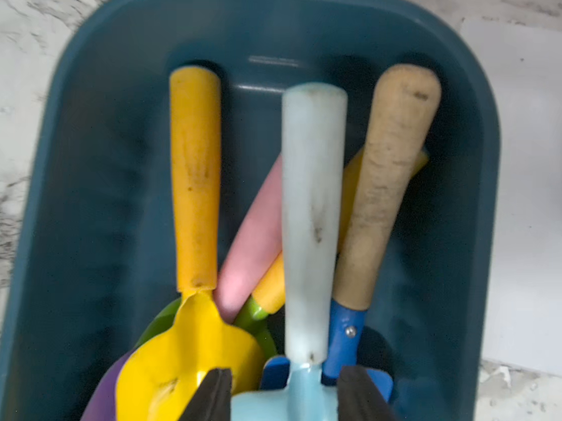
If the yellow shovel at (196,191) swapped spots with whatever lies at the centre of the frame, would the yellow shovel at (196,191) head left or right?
right
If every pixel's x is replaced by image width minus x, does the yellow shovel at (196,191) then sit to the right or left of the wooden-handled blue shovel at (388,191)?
right
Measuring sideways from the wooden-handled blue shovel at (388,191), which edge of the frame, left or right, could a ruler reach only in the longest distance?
left
